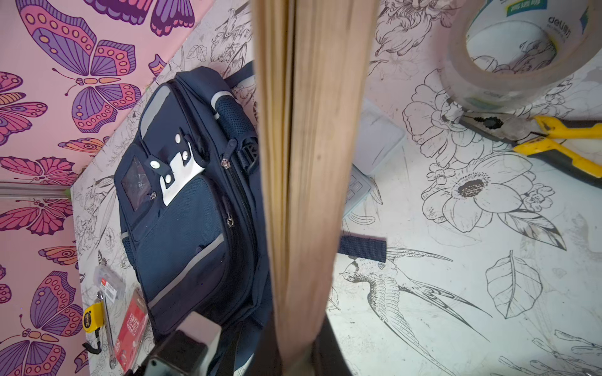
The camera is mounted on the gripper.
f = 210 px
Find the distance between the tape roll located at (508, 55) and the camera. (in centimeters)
Estimated at 21.4 cm.
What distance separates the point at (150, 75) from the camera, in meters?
That's 0.540 m.
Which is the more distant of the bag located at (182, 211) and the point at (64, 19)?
The point at (64, 19) is more distant.
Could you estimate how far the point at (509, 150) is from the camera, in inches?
Maybe 8.2 in.
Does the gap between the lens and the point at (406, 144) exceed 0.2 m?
yes
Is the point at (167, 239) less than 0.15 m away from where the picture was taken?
no
